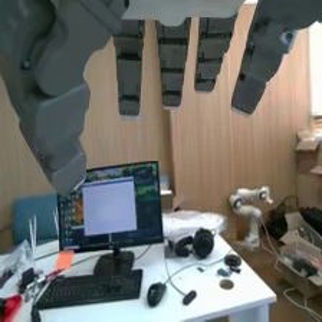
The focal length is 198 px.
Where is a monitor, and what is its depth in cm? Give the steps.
Position in the image: (111, 209)
Opposite edges: (59, 211), (160, 203)
Span in pixels = √((160 − 59)² + (211 − 203)²) = 101 px
True span ≈ 53.5 cm
Distance from the camera = focal length × true span / span in pixels = 198 × 53.5 / 101 = 104.9 cm
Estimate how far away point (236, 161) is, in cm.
281.6
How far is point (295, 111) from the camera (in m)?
2.966
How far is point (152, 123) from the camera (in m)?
2.704
